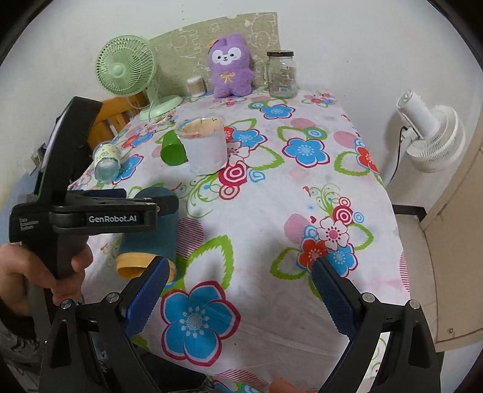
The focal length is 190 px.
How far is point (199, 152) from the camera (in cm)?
25.2
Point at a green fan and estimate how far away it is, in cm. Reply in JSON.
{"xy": [126, 67], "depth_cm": 33.8}
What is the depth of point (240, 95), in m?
0.494
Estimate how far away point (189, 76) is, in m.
0.549
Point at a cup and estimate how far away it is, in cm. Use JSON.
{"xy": [202, 135], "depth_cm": 23.3}
